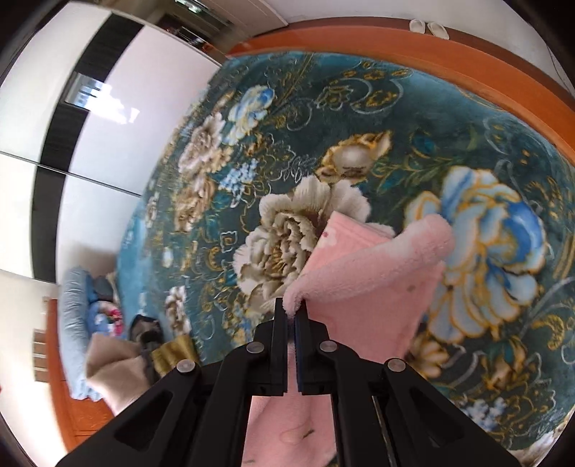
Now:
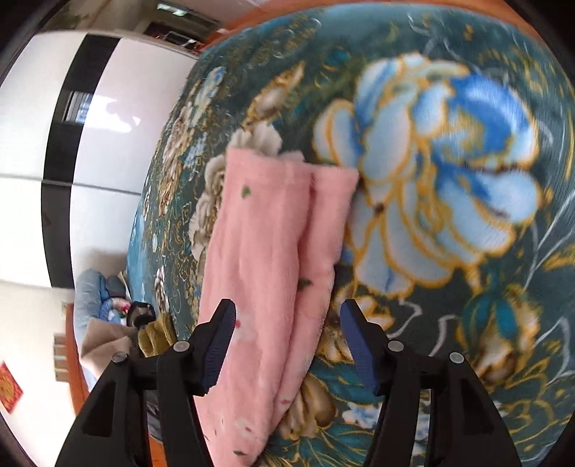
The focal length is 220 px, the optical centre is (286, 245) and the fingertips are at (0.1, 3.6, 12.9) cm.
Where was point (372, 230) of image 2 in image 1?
[444, 301]
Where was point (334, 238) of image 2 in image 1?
[424, 306]
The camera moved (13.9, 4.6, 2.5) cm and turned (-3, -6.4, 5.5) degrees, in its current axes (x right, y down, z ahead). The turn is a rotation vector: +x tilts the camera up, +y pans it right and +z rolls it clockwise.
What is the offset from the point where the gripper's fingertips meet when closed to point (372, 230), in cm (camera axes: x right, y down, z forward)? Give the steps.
Match in image 1: (444, 301)
Lens distortion: too large to triangulate
Estimated depth ≈ 15.0 cm
Right of the camera ≈ 6.2 cm
Down from the camera ≈ -1.1 cm
From the fingertips = (right, down, depth) - fingertips = (6.2, -1.1, 15.0) - (0.1, 3.6, 12.9) = (6.1, -4.7, 2.1) cm
If I closed now, would that point be between the fingertips? no
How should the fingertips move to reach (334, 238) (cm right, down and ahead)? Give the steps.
Match in image 1: (424, 306)
Lens distortion: too large to triangulate
Estimated depth ≈ 16.4 cm
Right of the camera = (x - centre x) · depth / focal length = (334 - 286) · 16.4 / 220 = 3.6 cm
Down from the camera = (y - centre y) · depth / focal length = (238 - 245) · 16.4 / 220 = -0.5 cm
From the fingertips = (right, down, depth) - fingertips = (3.6, -0.5, 16.4) - (0.1, 3.6, 12.9) = (3.5, -4.1, 3.5) cm
If I closed now, would that point be between the fingertips? no
